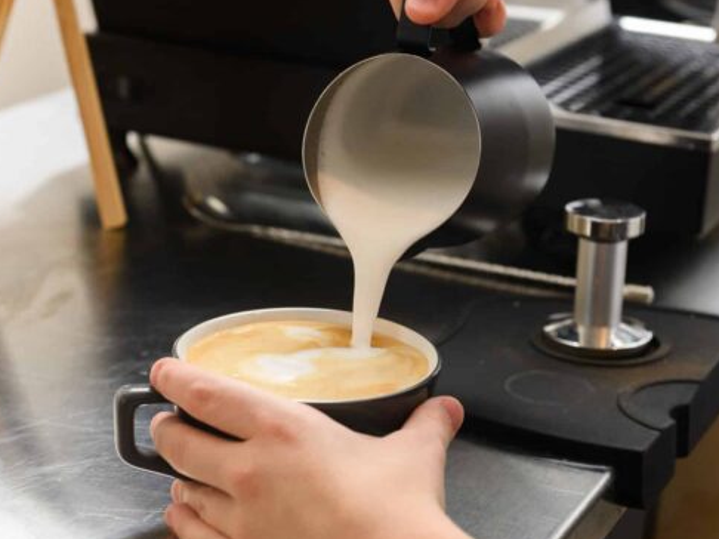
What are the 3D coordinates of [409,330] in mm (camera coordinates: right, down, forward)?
(32, 39, 886)

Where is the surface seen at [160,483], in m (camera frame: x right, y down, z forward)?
(-0.13, 0.13, 0.87)

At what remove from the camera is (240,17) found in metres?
1.33

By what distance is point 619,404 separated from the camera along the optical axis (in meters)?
0.98

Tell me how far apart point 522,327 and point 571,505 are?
26 centimetres

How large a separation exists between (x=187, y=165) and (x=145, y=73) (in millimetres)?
171

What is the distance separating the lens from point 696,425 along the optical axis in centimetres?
99

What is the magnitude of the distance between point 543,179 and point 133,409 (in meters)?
0.36

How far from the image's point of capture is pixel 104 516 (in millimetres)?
832

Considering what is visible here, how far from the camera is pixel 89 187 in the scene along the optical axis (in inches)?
58.3

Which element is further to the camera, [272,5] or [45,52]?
[45,52]

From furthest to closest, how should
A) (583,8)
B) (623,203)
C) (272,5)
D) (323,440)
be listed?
(583,8), (272,5), (623,203), (323,440)

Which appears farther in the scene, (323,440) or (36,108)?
(36,108)

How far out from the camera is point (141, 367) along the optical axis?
105cm

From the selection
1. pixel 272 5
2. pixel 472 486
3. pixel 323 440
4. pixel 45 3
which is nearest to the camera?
pixel 323 440

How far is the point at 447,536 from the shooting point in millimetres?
714

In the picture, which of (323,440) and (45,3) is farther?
(45,3)

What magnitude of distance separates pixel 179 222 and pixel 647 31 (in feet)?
2.06

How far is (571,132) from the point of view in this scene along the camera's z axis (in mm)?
1252

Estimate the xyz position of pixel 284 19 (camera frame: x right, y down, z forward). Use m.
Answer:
(-0.07, -0.23, 1.30)

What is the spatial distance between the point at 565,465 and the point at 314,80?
1.70 feet

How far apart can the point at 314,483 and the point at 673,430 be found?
33 centimetres

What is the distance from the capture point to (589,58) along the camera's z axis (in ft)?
4.93
